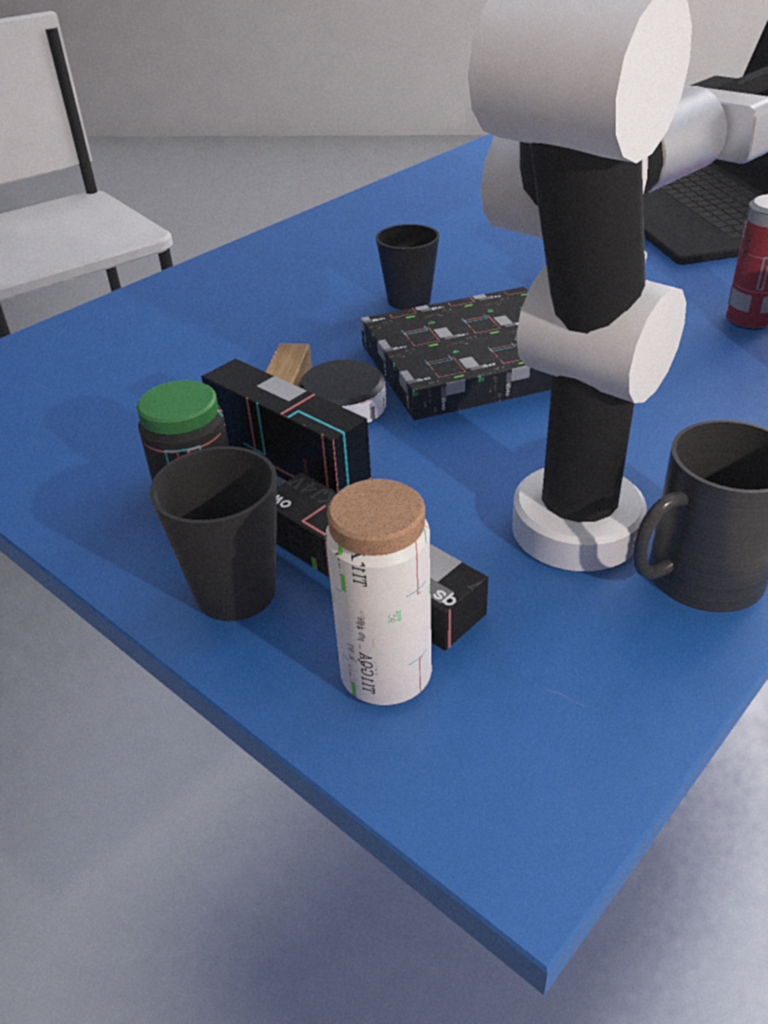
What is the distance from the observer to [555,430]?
649 mm

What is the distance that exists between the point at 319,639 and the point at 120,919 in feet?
2.63

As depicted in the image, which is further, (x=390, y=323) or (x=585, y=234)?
(x=390, y=323)

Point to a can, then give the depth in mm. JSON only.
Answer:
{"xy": [348, 386], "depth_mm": 855}

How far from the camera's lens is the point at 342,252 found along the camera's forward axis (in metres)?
1.20

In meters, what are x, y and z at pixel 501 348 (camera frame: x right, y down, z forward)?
(0.120, -0.167, 0.901)

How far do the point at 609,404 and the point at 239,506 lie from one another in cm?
28.4

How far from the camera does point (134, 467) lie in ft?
2.71

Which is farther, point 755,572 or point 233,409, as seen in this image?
point 233,409

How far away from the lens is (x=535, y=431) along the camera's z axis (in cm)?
84.4

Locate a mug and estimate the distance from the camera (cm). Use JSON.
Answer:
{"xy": [710, 519], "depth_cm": 60.3}

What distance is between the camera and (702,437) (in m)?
0.65

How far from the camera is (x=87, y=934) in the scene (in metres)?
1.20

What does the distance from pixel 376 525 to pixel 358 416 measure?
0.23 m

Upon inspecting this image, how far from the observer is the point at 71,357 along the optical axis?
3.276ft

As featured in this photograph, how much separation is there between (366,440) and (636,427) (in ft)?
0.91

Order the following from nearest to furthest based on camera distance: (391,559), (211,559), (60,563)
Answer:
(391,559)
(211,559)
(60,563)

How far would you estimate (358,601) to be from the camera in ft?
1.75

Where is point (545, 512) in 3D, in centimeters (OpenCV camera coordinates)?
(12.7, 0.0, 69.4)
